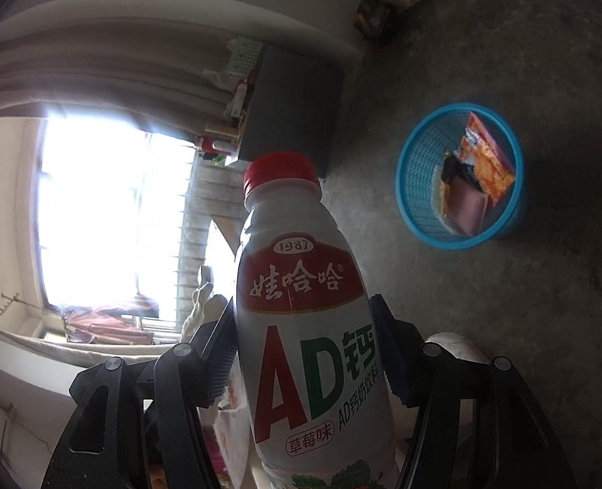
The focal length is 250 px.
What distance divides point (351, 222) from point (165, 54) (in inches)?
48.66

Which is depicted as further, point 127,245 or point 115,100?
point 127,245

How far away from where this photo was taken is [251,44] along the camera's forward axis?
0.851 m

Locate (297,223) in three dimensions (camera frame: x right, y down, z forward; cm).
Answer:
(-0.2, -0.8, 10.3)

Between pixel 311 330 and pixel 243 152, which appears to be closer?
pixel 311 330

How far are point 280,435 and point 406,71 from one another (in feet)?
3.216

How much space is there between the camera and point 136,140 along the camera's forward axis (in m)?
1.826

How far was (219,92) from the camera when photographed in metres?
1.107

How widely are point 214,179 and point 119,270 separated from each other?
1329 millimetres

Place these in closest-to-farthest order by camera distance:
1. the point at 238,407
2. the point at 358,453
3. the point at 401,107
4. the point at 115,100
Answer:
1. the point at 358,453
2. the point at 238,407
3. the point at 401,107
4. the point at 115,100

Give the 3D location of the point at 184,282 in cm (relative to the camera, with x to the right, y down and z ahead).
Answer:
(-118.8, 38.6, 237.5)

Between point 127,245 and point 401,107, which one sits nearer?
point 401,107

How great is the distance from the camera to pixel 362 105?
2.956ft

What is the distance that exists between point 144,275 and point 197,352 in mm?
2592

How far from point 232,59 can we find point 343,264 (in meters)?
1.174

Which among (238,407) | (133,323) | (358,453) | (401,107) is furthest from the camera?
(133,323)

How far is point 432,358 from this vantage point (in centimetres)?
7.0

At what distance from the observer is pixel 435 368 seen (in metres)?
0.065

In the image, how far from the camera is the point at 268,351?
8.2 cm

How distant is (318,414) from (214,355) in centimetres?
4.2

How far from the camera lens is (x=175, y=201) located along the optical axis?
6.935ft

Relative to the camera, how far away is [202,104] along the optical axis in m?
1.080

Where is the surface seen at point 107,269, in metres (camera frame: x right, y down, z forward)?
(-1.930, 0.258, 1.965)
